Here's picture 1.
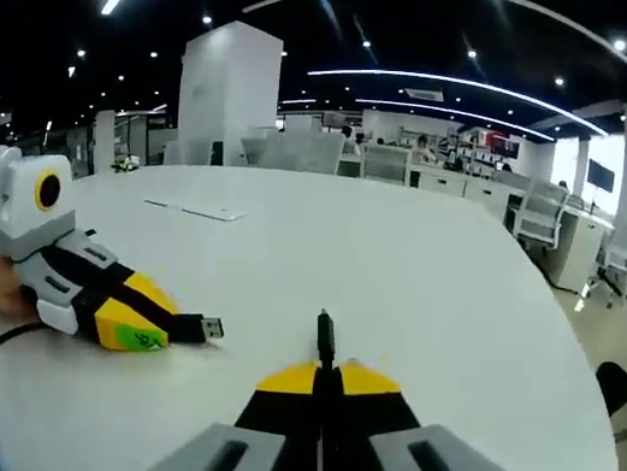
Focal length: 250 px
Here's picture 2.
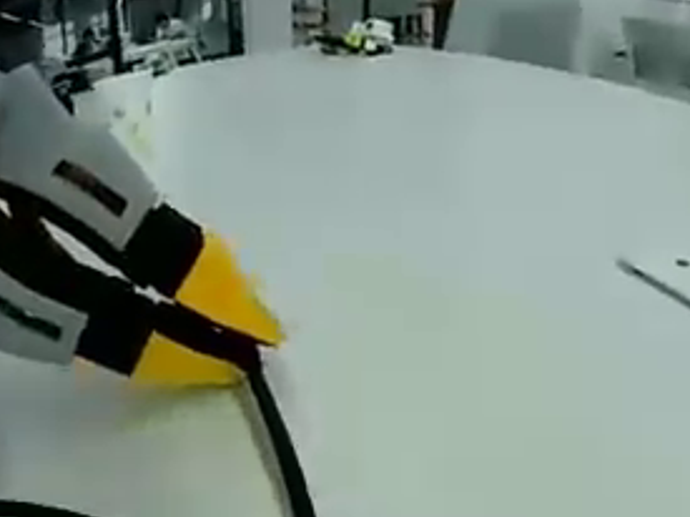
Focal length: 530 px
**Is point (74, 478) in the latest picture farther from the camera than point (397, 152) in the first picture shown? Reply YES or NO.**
NO.

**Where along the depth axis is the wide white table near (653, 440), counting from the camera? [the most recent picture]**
About 14.8 cm.

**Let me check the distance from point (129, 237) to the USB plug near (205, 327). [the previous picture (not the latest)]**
About 25.8 cm.

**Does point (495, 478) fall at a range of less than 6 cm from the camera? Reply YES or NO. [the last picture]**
NO.

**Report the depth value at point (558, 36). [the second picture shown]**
About 245.4 cm.

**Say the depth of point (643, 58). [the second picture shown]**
About 203.5 cm.

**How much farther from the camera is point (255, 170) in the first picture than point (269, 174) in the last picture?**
59.7 cm.

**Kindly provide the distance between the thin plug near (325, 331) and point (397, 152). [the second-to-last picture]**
About 207.5 cm.

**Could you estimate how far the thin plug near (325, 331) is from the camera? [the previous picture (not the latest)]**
About 12.9 cm.

